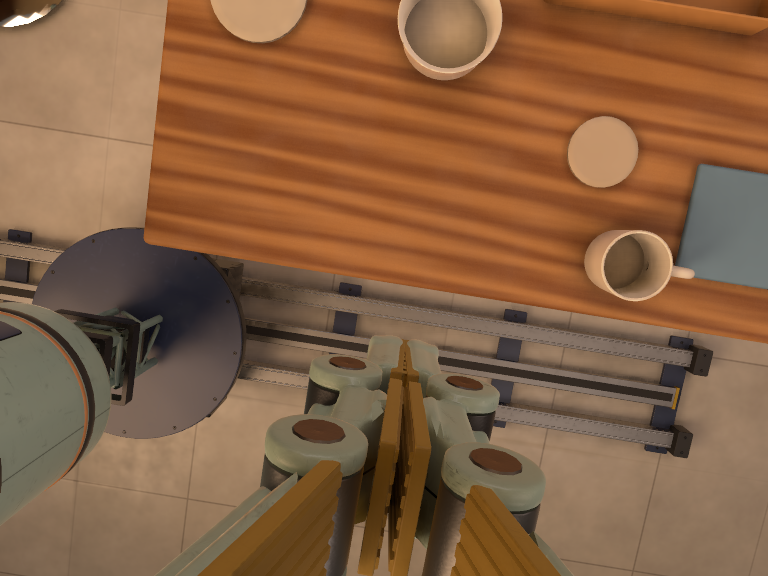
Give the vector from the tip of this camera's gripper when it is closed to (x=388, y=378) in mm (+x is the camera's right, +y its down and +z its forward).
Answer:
(-3, -10, -20)

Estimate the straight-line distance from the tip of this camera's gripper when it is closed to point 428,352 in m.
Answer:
0.019

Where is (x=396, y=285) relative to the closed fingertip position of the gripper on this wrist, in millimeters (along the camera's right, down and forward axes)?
(29, -44, 1377)

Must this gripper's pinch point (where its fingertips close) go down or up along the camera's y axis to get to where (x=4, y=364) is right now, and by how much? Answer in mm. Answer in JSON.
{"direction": "down", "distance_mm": 58}

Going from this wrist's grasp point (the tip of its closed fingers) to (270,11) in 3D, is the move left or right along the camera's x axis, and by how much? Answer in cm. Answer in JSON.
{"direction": "left", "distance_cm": 13.1}

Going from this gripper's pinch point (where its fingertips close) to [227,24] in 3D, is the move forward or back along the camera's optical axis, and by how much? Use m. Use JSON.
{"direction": "forward", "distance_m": 0.465}

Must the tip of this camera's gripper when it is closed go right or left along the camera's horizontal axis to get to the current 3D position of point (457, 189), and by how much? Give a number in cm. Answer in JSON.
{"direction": "right", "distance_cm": 8.2}

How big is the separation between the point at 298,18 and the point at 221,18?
87mm

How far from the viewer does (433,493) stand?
0.137 meters

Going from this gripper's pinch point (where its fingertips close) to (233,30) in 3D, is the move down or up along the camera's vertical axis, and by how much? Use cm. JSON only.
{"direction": "up", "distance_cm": 32.8}

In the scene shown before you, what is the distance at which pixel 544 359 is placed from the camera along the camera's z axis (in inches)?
62.63

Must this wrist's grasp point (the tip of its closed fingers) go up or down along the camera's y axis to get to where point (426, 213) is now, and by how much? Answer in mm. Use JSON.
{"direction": "up", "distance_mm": 125}

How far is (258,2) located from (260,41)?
1.62 inches

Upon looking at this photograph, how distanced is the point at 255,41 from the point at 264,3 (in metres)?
0.042

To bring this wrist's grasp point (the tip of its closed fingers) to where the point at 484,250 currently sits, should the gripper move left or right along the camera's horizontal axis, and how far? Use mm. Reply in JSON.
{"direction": "right", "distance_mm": 115}

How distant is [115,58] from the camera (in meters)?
1.511

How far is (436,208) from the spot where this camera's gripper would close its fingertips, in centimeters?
51.6

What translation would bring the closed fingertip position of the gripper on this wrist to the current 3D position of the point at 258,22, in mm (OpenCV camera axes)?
(-145, -335, 464)

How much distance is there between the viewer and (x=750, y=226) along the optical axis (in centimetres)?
67.9

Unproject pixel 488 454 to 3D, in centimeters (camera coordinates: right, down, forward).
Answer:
(2.2, 3.4, 12.2)
